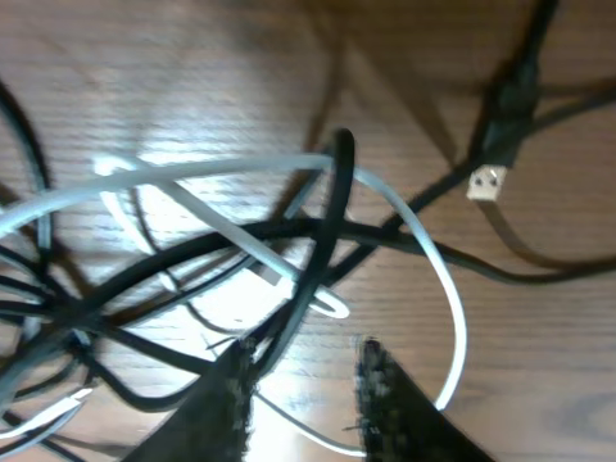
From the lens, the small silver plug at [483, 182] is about 14.3 cm away.
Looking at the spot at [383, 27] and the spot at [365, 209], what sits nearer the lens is the spot at [383, 27].
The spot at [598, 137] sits 14.3 cm from the camera.
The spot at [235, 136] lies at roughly 13.1 cm from the camera.
